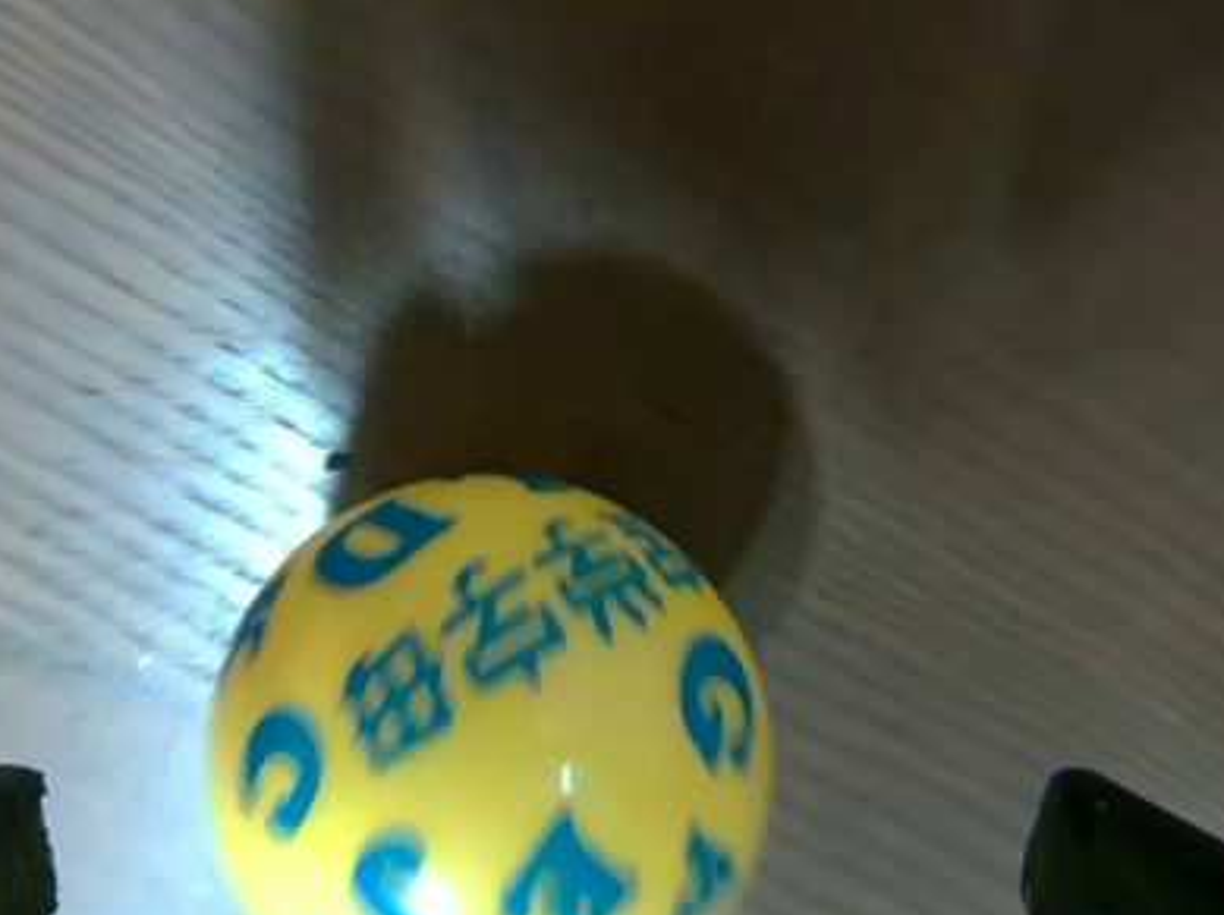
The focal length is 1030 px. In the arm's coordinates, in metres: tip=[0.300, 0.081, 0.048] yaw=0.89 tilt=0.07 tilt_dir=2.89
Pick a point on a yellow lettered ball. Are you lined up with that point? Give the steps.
Yellow lettered ball: pixel (492, 765)
Where the gripper would land: (512, 825)
Gap right in the picture ≈ -0.001 m
Gap up in the picture ≈ 0.007 m
Picture right, in the arm's axes = (cos(yaw), sin(yaw)) = (cos(0.89), sin(0.89)) = (0.629, 0.777)
Picture up, in the arm's axes = (-sin(yaw), cos(yaw)) = (-0.777, 0.629)
Move = gap right * picture right + gap up * picture up = -0.001 * (0.629, 0.777) + 0.007 * (-0.777, 0.629) = (-0.006, 0.004) m
Goal = tip + move = (0.300, 0.081) + (-0.006, 0.004) = (0.294, 0.085) m
Length of the move = sqrt((-0.006)^2 + 0.004^2) = 0.007 m
Lined up (within 0.02 m)? 0.007 < 0.02, so yes
